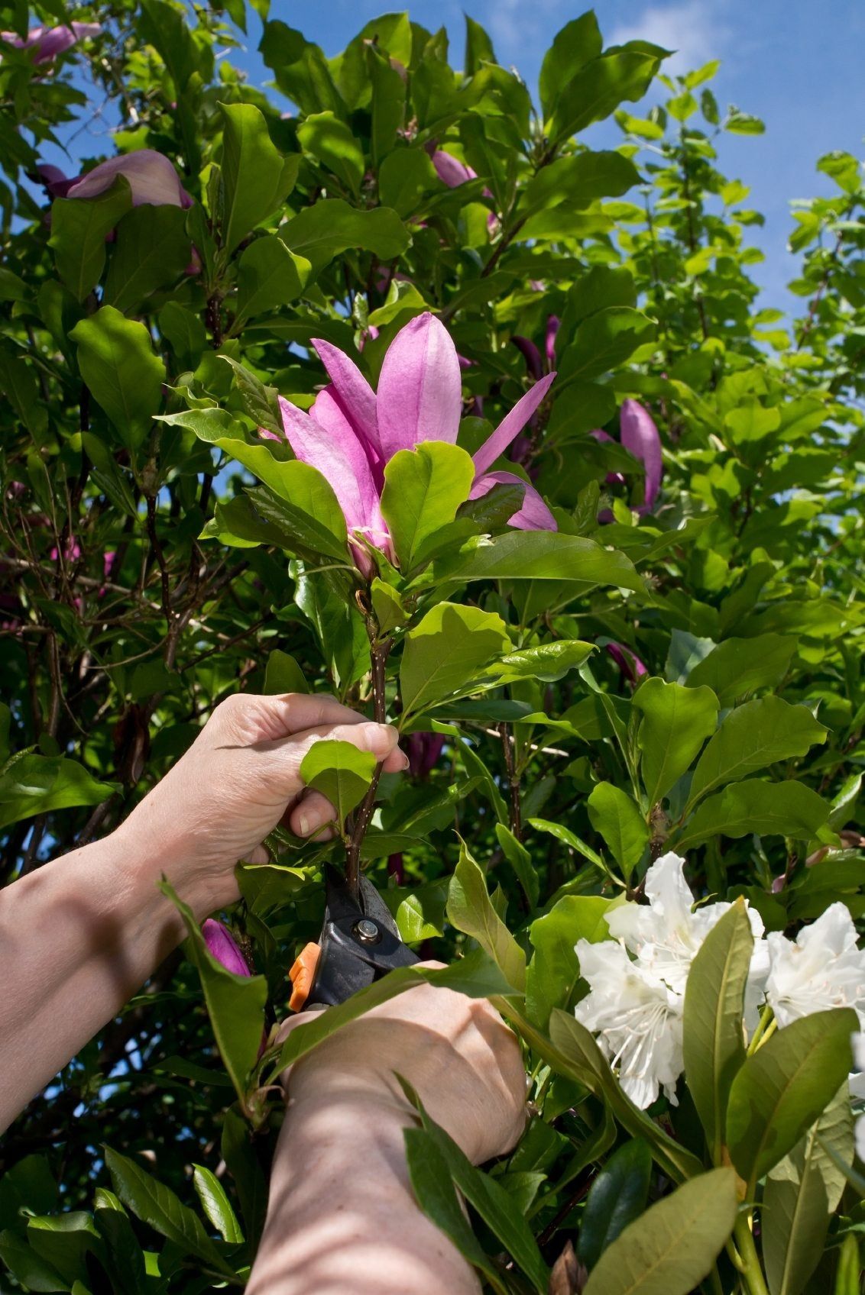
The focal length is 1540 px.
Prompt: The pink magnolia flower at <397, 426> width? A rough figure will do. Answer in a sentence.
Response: Edge to edge, the pink magnolia flower at <397, 426> spans 129 mm.

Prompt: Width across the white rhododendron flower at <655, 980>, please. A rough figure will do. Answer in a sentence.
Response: The real width of the white rhododendron flower at <655, 980> is roughly 106 mm.

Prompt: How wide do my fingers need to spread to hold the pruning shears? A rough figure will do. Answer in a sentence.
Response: Side to side, the width of the pruning shears is about 47 mm.

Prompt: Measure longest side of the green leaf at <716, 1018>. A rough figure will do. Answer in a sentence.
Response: Along its longest axis, the green leaf at <716, 1018> measures 110 mm.

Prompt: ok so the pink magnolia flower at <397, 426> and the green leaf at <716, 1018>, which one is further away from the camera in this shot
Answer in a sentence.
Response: Depth comparison of the pink magnolia flower at <397, 426> and the green leaf at <716, 1018>: the farther is the pink magnolia flower.

